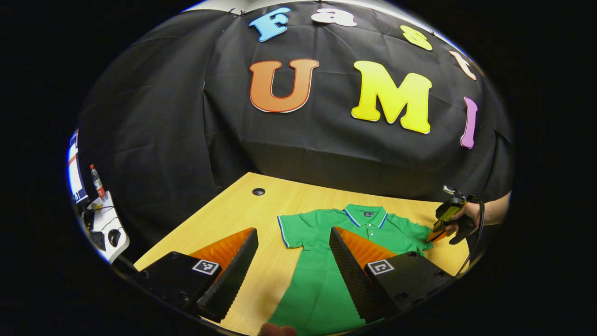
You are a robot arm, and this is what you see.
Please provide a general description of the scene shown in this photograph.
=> A garment with a collar lies spread out on a light wooden table, with the two jaws of a gripper in the foreground and another hand-held device at the right. Behind the table hangs a dark cloth bearing large, colourful letters. The view is circular and distorted, as through a fisheye lens.
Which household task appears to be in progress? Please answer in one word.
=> Folding
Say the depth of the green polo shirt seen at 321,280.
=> 23.0 cm
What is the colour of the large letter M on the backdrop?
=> Bright yellow
